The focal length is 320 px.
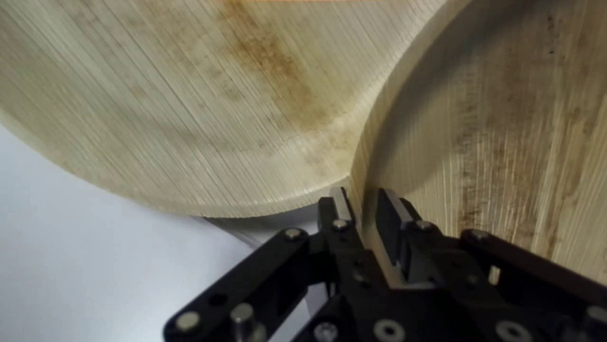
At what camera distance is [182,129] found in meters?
0.176

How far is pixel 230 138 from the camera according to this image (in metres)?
0.176

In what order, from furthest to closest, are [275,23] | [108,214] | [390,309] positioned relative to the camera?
[108,214] → [275,23] → [390,309]

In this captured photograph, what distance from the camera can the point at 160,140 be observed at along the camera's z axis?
0.177 metres

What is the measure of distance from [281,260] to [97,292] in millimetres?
192

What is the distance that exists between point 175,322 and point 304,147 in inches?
4.33

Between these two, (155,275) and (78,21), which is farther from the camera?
(155,275)

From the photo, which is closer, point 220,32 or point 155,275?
point 220,32

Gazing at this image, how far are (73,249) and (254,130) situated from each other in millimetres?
157

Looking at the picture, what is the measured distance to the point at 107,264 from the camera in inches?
8.78

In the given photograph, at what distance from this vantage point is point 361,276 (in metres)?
0.090

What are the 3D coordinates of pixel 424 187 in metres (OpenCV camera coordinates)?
(0.068, 0.009, 0.176)

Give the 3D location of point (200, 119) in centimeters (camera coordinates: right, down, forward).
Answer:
(-5.3, -2.7, 17.5)

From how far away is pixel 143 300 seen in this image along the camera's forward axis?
229 millimetres

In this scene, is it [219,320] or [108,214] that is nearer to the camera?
[219,320]

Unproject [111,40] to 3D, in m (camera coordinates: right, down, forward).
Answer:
(-0.096, -0.067, 0.167)

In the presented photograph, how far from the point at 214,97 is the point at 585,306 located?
16.6cm

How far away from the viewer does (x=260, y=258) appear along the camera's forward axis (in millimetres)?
106

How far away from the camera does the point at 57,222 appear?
0.217 m

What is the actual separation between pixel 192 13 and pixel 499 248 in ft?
0.552

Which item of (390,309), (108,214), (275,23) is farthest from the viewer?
(108,214)

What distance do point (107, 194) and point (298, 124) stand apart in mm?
135

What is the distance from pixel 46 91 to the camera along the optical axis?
172mm
